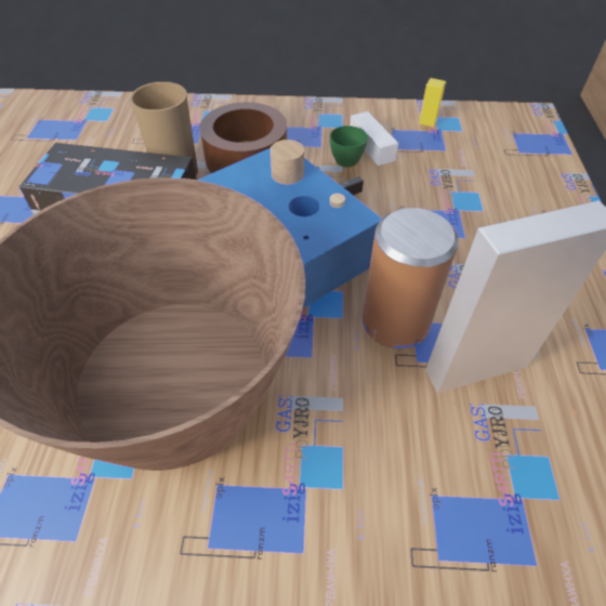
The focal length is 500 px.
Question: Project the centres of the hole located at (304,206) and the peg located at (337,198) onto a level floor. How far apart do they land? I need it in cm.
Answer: 3.4 cm

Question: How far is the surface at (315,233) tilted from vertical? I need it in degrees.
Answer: 90 degrees

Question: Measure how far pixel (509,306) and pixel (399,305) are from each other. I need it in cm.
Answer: 9.0 cm

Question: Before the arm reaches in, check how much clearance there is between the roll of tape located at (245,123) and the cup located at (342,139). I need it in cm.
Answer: 5.4 cm

